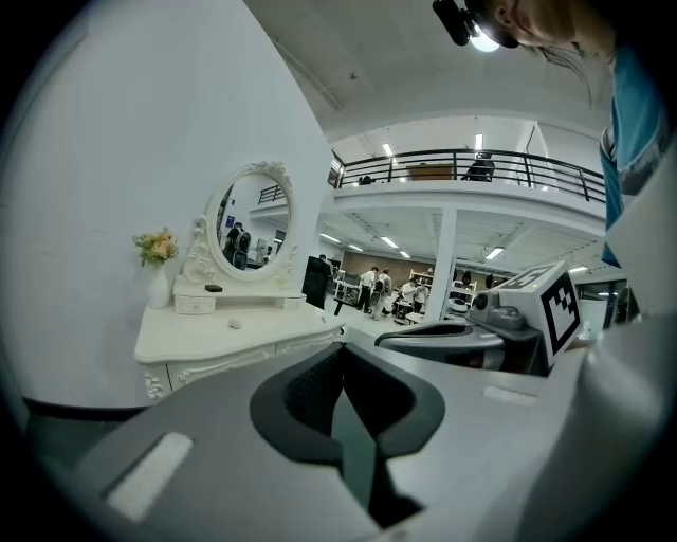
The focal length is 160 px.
table pixel: [201, 340]
